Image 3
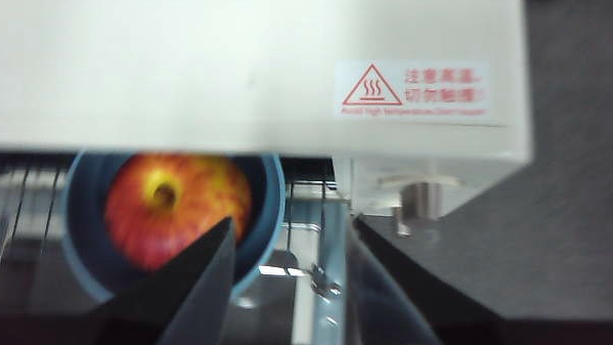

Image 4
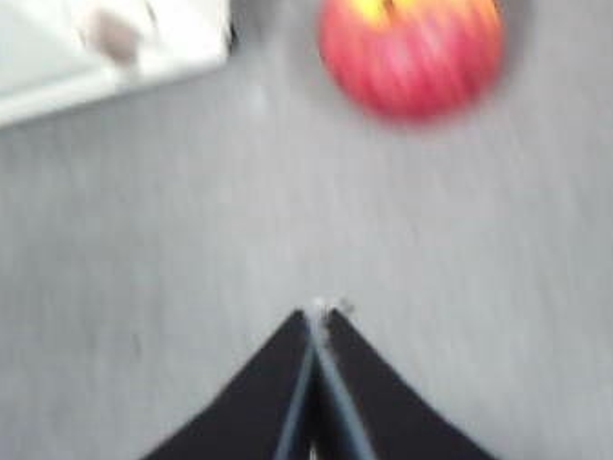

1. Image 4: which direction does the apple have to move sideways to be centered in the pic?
Left.
